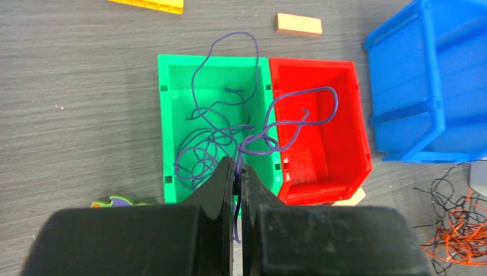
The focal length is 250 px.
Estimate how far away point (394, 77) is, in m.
0.369
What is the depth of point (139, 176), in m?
0.297
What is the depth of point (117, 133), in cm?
29.7
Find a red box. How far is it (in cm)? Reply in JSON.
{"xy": [327, 163], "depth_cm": 36.6}
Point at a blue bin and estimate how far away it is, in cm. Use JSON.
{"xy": [426, 47], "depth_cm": 31.5}
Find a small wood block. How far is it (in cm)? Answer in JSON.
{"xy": [296, 25], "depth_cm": 37.9}
